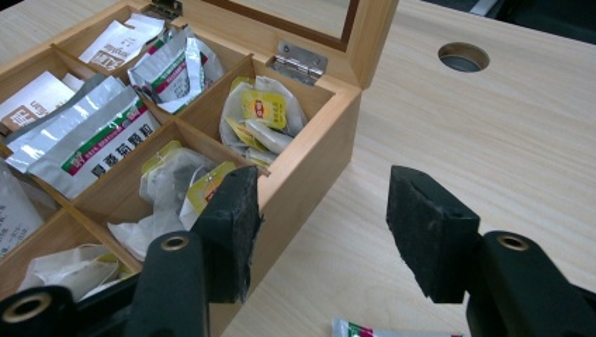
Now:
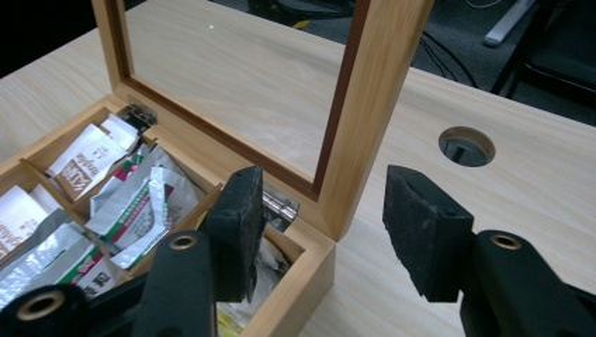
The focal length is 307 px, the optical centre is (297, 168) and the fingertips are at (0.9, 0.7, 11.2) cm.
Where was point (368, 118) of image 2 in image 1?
out of view
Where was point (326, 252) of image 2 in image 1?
[353, 96]
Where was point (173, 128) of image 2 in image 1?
[200, 16]
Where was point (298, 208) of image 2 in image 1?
[326, 64]
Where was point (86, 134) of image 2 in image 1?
[111, 29]
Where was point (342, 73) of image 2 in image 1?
out of view
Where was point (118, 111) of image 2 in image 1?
[142, 8]
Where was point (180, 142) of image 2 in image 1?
[208, 28]
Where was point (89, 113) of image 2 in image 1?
[112, 10]
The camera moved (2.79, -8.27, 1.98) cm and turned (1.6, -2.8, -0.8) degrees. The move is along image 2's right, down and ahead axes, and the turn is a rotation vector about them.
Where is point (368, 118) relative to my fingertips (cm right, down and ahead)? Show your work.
Same point in image 1: out of view, so can't triangulate
Depth by eye ≈ 12.5 cm
Right of the camera = (x - centre x) × depth / focal length = (368 - 297) × 12.5 / 307 = 2.9 cm
Down from the camera = (y - centre y) × depth / focal length = (118 - 168) × 12.5 / 307 = -2.0 cm
Offset = (right, down, depth) - fingertips = (2.9, -2.0, 12.5) - (0.9, 0.7, 11.2) = (2.0, -2.7, 1.3) cm
Would the fingertips close on that exact spot? no
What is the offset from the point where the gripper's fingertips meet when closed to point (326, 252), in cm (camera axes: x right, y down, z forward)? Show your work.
Same point in image 1: (353, 96)
Lens distortion: small
With the camera's turn undone = (353, 96) rotated by (-1.6, 2.8, 0.8) degrees = (369, 105)
Disparity in y = 105 - 252 = -147 px
Pixels from centre = 105 - 168 = -63 px
Depth = (focal length × move down - pixels from centre × move ahead) / disparity = (307 × (-8.27) - (-63) × 1.98) / (-147) = (-2538.89 - (-124.74)) / (-147) = -2414.15 / (-147) = 16.4 cm
Right of the camera = (x - centre x) × depth / focal length = (326 - 297) × 16.4 / 307 = 1.5 cm
Down from the camera = (y - centre y) × depth / focal length = (252 - 168) × 16.4 / 307 = 4.5 cm
Offset = (right, down, depth) - fingertips = (1.5, 4.5, 16.4) - (0.9, 0.7, 11.2) = (0.6, 3.8, 5.2) cm
Would the fingertips close on that exact spot? no
